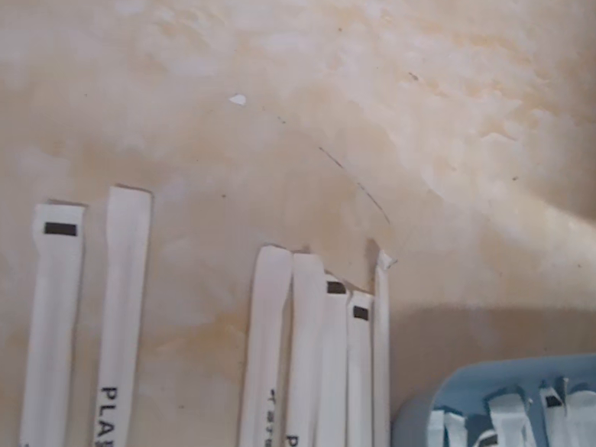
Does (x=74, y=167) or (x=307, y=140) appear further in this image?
(x=307, y=140)

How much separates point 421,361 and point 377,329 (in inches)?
0.98

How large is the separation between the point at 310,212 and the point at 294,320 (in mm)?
46

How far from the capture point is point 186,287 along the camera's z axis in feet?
0.66

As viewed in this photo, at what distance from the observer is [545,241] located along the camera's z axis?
10.53 inches

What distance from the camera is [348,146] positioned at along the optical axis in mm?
245

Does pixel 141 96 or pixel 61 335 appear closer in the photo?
pixel 61 335

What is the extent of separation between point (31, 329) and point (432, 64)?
22.3 centimetres

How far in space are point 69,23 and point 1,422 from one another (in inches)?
5.55

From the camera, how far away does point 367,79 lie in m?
0.26

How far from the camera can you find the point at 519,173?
0.908 ft

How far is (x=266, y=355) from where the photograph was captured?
200mm

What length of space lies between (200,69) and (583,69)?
0.828 ft

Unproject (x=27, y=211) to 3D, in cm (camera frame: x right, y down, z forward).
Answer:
(-9.2, -0.4, 19.1)

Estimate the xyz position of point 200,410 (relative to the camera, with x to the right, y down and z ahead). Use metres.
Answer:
(-0.034, 0.063, 0.188)

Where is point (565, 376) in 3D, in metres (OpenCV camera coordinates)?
(0.128, 0.069, 0.232)

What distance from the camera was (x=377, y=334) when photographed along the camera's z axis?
21.7cm

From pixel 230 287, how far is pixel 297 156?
6.5 cm

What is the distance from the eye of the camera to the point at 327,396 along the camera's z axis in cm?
20.2

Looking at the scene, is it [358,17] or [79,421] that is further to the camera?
[358,17]

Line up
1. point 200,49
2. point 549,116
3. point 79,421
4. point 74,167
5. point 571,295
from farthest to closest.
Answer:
point 549,116 > point 571,295 > point 200,49 > point 74,167 > point 79,421

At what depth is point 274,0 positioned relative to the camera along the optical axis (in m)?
0.26

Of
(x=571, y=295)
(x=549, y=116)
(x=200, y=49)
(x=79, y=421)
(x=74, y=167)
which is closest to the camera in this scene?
(x=79, y=421)
